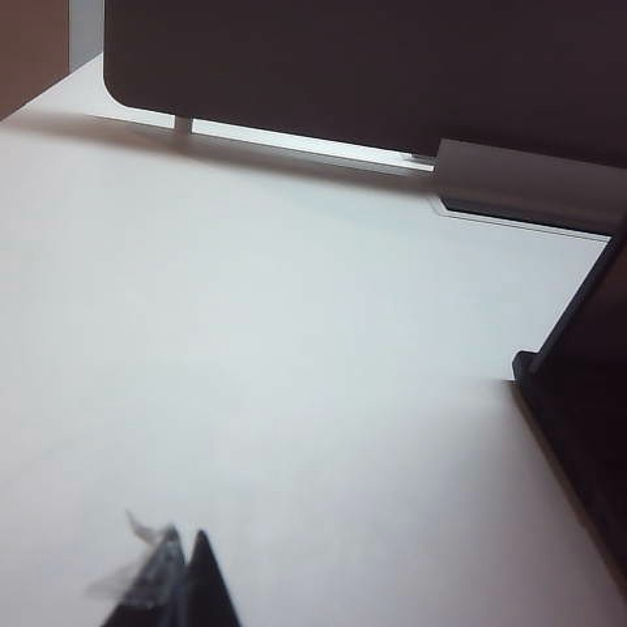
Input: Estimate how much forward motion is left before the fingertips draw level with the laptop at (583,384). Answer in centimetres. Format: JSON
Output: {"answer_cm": 23.3}
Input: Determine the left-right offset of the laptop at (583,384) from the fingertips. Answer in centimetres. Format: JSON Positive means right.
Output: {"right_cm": 21.4}
